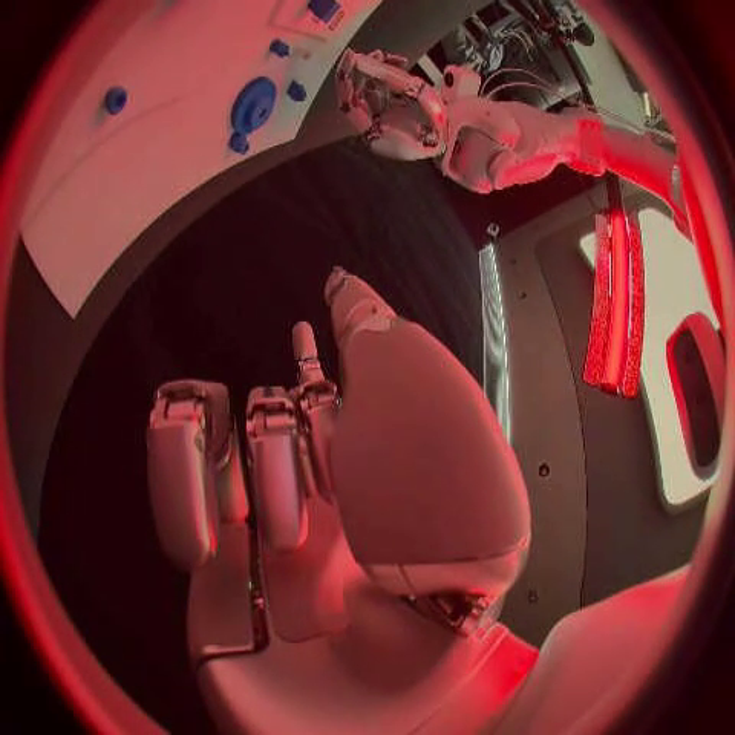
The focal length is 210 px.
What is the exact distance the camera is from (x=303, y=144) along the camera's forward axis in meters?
0.34

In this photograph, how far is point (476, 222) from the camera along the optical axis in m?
2.29

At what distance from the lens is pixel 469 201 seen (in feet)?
7.16

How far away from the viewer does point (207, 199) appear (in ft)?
0.68

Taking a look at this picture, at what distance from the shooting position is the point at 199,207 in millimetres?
201

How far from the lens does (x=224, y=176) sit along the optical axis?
0.688 feet

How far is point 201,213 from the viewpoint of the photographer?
0.699ft

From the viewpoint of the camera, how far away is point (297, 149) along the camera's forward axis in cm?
33.7
